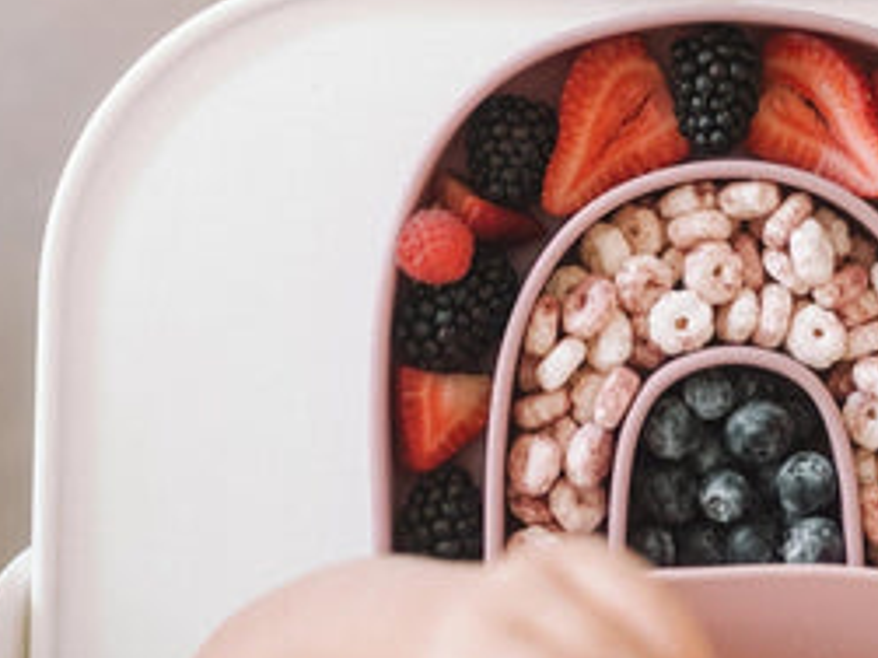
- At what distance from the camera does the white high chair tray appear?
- 78.0 centimeters
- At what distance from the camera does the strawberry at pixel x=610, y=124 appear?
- 76.1 centimeters
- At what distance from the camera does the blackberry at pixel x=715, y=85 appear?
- 75.8 centimeters
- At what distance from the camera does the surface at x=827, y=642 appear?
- 71.9 centimeters
